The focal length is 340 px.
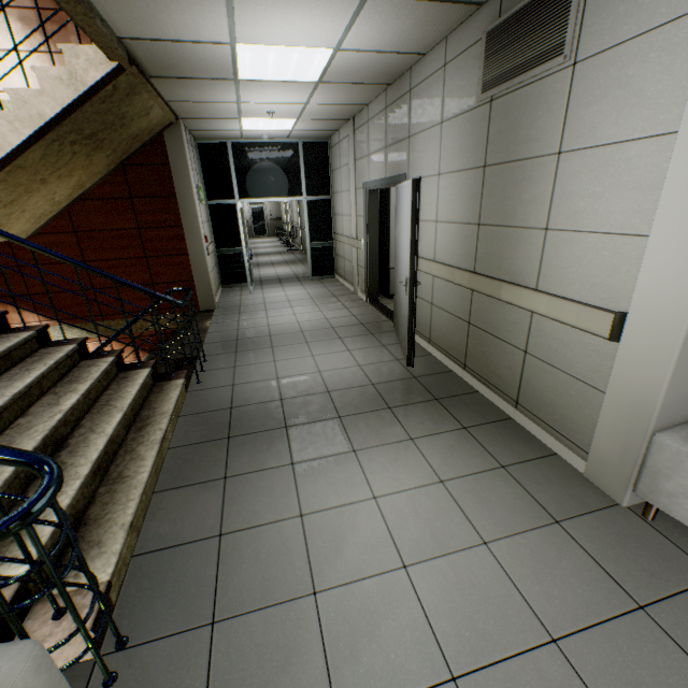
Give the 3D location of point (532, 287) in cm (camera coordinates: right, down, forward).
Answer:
(148, -44, 270)

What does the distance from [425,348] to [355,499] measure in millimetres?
2705

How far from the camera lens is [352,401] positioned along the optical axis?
3480 mm

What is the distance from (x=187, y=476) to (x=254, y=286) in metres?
6.76

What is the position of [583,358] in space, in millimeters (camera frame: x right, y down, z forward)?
(1634, 99, 2350)

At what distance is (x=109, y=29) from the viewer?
2.89 metres

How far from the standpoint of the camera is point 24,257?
19.3 ft

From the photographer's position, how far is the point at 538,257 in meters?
2.61

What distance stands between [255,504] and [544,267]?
2.68 meters

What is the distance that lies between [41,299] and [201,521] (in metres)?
6.30

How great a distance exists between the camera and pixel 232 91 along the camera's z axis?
456 cm

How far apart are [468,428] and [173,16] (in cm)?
414

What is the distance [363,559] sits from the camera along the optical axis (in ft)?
6.34

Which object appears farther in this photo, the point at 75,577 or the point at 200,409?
the point at 200,409

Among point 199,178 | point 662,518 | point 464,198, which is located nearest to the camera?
point 662,518

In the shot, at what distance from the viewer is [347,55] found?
3.60 meters

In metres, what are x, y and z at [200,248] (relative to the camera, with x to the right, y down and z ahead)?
(-2.71, -1.79, 6.48)

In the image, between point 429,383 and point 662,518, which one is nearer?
point 662,518

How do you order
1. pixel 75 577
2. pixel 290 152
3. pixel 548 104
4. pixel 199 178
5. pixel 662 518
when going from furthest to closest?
pixel 290 152 > pixel 199 178 > pixel 548 104 > pixel 662 518 > pixel 75 577

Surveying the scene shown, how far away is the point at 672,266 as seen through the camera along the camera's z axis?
175 cm

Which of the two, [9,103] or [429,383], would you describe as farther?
[9,103]

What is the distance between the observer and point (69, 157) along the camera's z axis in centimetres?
426

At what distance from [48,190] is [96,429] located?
404 cm
